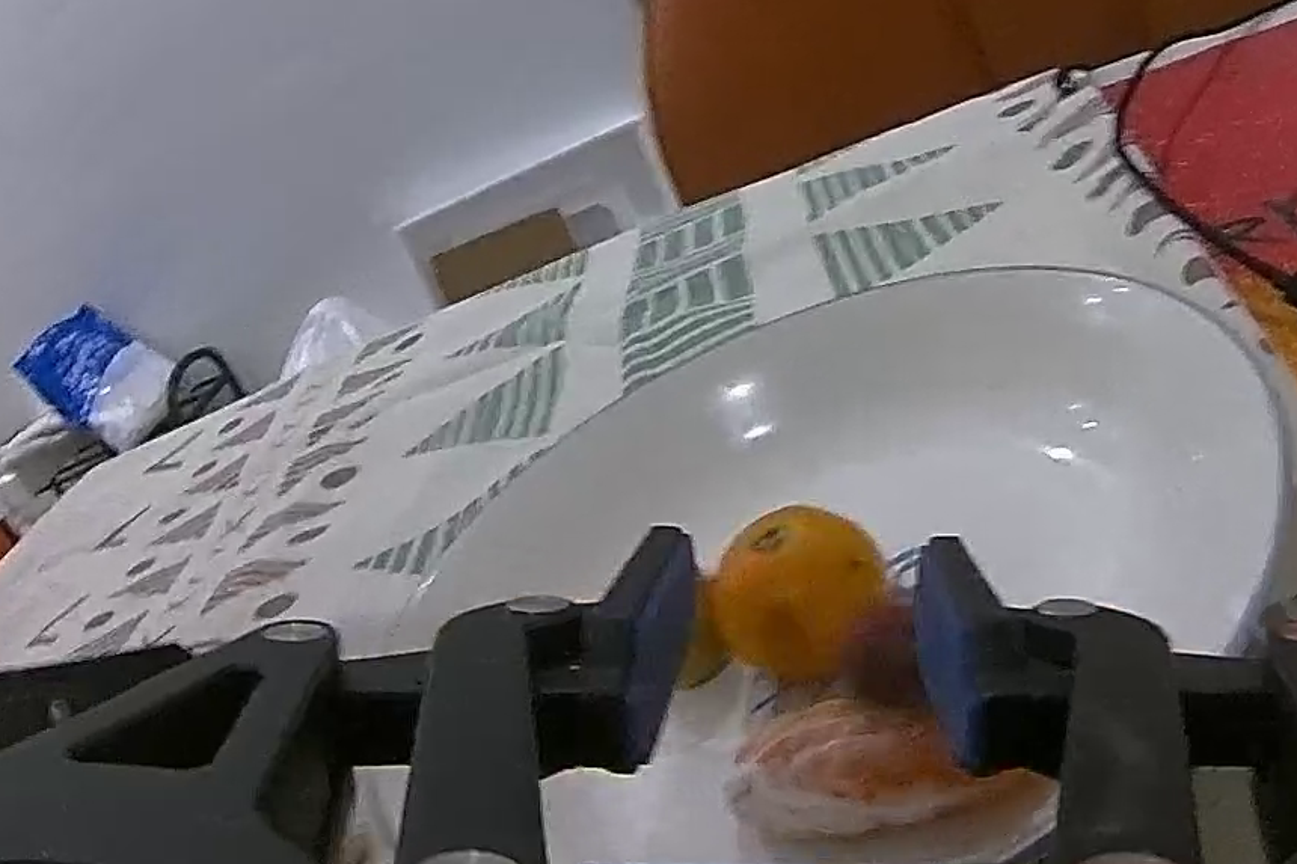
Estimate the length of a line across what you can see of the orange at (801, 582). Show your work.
True span: about 3.5 cm
Edge pixels: (760, 665), (835, 515)
Apparent span = sqrt((835 - 760)^2 + (665 - 515)^2) = 168 px
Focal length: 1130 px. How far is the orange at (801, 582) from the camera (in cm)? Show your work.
Depth = focal length * true span / apparent span = 1130 * 3.5 / 168 = 23.5 cm
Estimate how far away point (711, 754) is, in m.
0.23
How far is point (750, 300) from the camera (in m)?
0.44
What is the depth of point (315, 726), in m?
0.08
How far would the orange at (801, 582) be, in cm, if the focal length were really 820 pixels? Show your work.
Depth = focal length * true span / apparent span = 820 * 3.5 / 168 = 17.1 cm
